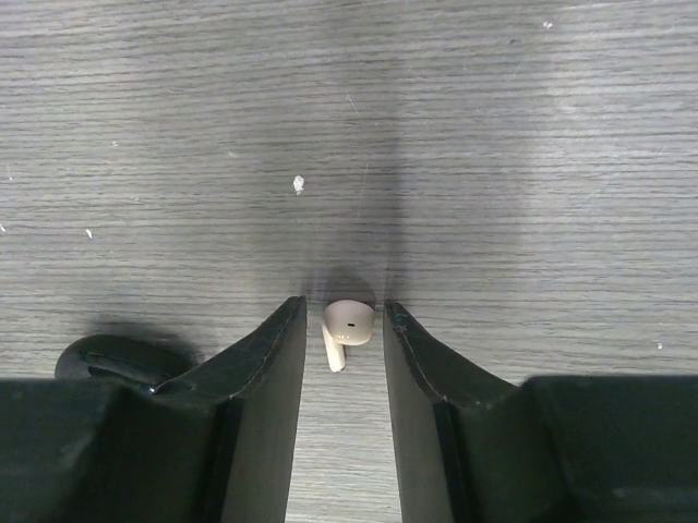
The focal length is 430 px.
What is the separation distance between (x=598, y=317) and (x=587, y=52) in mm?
83

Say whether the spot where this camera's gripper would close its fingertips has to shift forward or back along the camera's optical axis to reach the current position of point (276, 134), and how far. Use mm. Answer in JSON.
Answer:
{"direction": "back", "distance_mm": 18}

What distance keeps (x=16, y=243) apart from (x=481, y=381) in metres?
0.171

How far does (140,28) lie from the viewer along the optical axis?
0.123 meters

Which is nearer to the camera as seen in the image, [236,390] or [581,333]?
[236,390]

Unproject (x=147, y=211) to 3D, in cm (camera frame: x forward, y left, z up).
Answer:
(14.7, 7.0, 1.7)

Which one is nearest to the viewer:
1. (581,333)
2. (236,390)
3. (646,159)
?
(236,390)

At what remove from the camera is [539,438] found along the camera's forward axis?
1.37 inches

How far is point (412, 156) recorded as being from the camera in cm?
12.9

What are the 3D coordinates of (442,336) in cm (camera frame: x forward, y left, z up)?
(15.3, -3.3, -2.7)

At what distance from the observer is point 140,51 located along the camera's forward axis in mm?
126

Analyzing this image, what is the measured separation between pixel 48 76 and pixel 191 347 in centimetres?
10.3

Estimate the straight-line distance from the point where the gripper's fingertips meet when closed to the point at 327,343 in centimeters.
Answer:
1.5

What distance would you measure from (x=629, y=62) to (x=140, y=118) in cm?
14.3

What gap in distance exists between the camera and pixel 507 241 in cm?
13.6

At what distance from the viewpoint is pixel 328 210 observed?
0.139 meters

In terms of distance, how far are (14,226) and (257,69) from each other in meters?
0.110

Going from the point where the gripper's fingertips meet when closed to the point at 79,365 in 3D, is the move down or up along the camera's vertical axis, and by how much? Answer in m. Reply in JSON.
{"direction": "down", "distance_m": 0.020}

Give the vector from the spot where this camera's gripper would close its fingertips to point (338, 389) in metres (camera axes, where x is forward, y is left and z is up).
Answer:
(0.018, 0.002, -0.033)

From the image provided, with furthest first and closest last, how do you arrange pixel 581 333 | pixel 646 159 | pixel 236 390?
pixel 581 333
pixel 646 159
pixel 236 390

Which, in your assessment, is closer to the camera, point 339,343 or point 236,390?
point 236,390

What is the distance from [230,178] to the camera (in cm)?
13.8

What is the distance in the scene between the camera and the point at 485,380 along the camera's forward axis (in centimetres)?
7.9

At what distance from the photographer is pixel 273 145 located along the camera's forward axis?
132mm

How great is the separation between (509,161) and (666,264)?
61 millimetres

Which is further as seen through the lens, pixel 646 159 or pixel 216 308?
pixel 216 308

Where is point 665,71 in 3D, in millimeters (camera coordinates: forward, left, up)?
(112, -84, 50)
